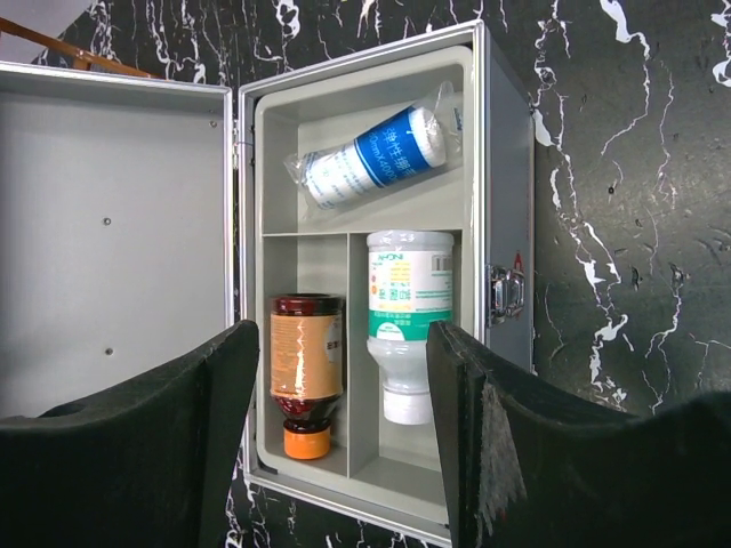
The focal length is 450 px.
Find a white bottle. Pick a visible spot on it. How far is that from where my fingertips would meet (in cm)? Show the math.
Where the fingertips would meet: pixel (341, 329), depth ≈ 14.9 cm
White bottle: pixel (409, 263), depth ≈ 22.3 cm
Forward = object depth - fingertip depth = 22.3 - 14.9 = 7.4 cm
Right of the fingertips ≈ 2.9 cm
Down from the fingertips ≈ -2.4 cm
Distance = √(forward² + right² + down²) = √(7.4² + 2.9² + (-2.4)²) = 8.3 cm
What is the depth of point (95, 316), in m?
0.291
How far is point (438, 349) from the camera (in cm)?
13.0
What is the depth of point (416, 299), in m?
0.221
